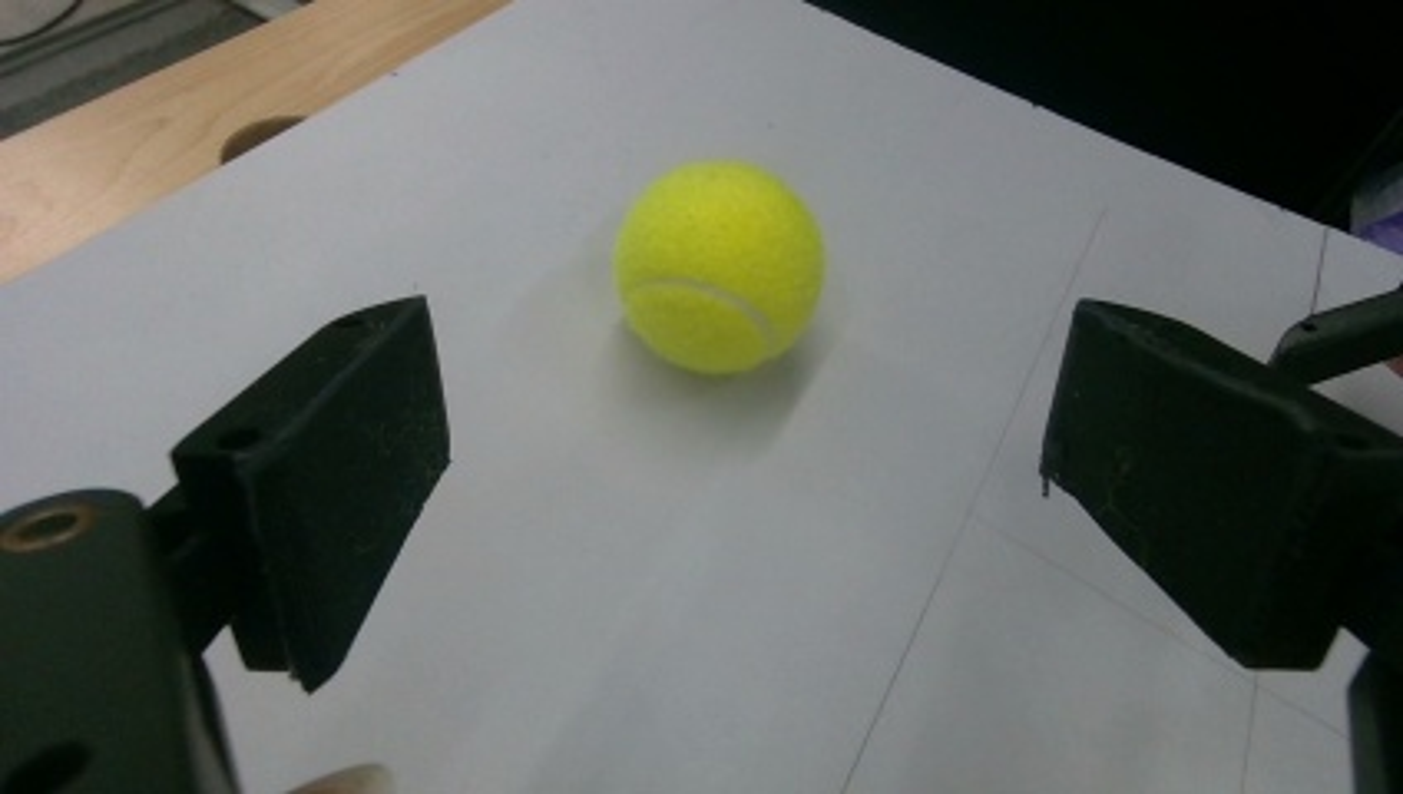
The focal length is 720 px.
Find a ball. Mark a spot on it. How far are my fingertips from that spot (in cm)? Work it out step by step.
Where the fingertips would meet: pixel (732, 366), depth ≈ 10.8 cm
Ball: pixel (719, 269), depth ≈ 20.1 cm
Ahead = object depth - fingertip depth = 20.1 - 10.8 = 9.3 cm
Right of the fingertips ≈ 0.1 cm
Down from the fingertips ≈ -3.1 cm
Straight-line distance = √(ahead² + right² + down²) = √(9.3² + 0.1² + (-3.1)²) = 9.8 cm
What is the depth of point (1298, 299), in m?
0.312
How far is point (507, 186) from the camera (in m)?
0.288
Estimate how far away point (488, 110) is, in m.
0.315
